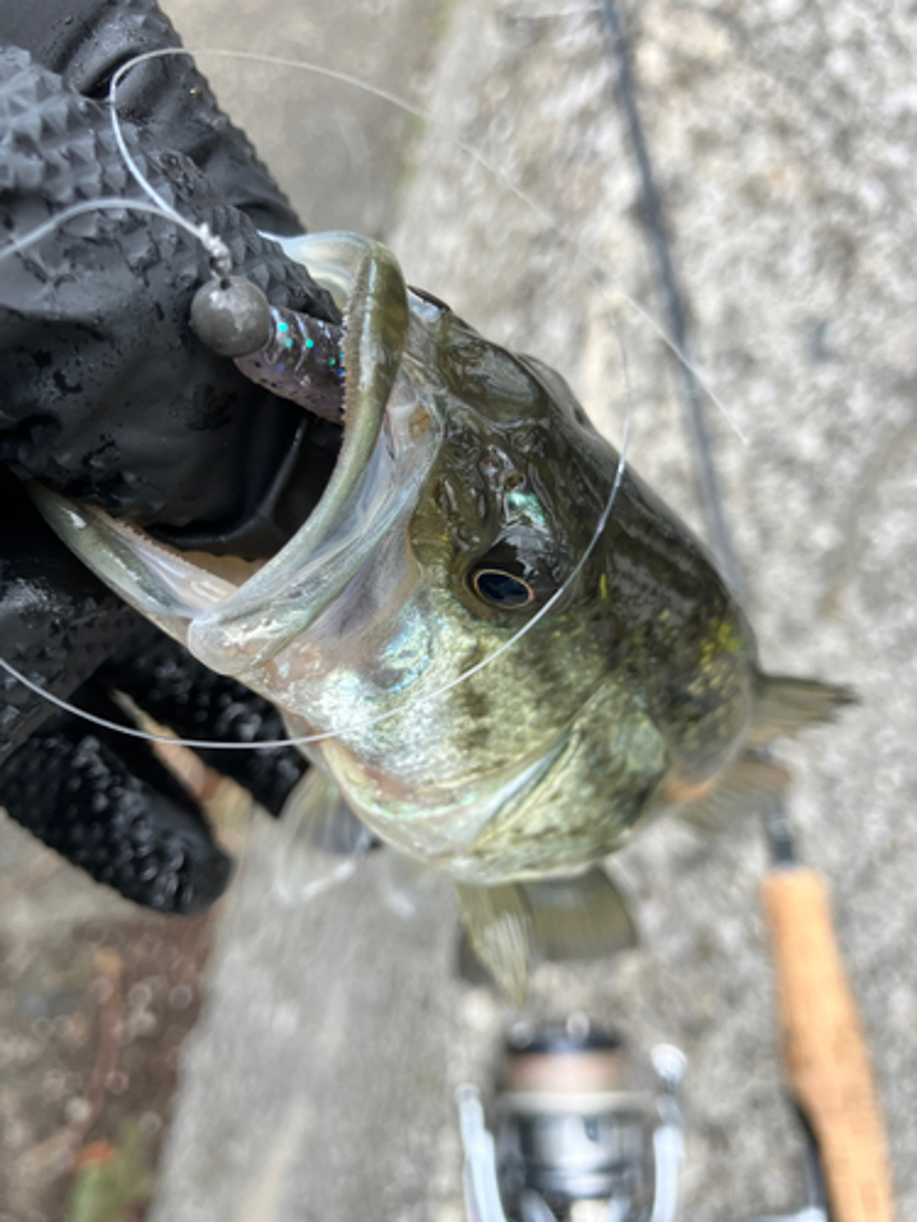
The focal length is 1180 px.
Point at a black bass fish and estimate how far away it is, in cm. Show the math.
Location: (456, 609)
Edges: (265, 360), (639, 822)
Size in the image = sqrt((639 - 265)^2 + (822 - 360)^2) = 594 px
Actual size: about 9.8 cm
Depth = focal length * actual size / size in the image = 1180 * 9.8 / 594 = 19.5 cm
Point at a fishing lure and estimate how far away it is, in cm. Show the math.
Location: (272, 343)
Edges: (199, 292), (343, 397)
Size in the image = sqrt((343 - 199)^2 + (397 - 292)^2) = 178 px
Actual size: about 2.4 cm
Depth = focal length * actual size / size in the image = 1180 * 2.4 / 178 = 15.9 cm
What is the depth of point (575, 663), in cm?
20.7
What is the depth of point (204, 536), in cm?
18.7
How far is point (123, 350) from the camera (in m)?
0.153
